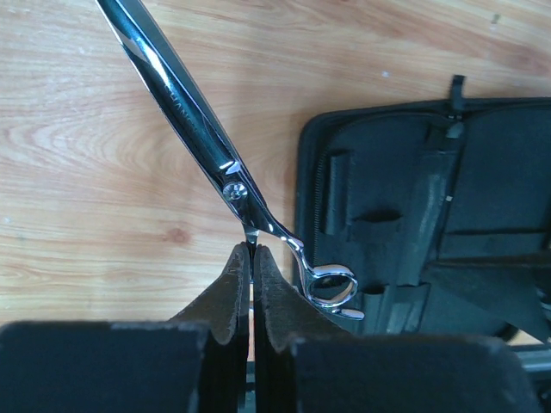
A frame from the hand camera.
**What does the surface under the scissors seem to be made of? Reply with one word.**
Wood

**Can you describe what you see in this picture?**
My dark gripper is at a pair of shiny metal scissors above a light wood-grain surface, with an open black case on the right.

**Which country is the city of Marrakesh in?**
Morocco

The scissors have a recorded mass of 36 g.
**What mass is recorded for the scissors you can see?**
The recorded mass of the scissors is 36 g.

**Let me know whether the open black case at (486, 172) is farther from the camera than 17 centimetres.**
yes

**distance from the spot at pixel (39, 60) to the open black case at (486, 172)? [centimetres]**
about 28.4 centimetres

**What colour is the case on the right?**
The case is black.

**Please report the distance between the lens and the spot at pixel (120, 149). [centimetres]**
about 19.9 centimetres

